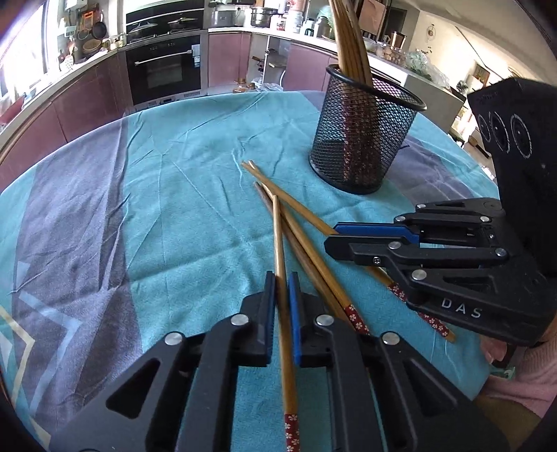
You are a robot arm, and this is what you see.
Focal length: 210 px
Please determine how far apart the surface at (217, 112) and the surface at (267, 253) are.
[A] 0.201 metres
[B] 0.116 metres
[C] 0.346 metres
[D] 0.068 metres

A

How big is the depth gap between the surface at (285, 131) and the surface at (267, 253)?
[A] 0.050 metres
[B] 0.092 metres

B

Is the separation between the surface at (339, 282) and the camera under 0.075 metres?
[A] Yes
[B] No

B

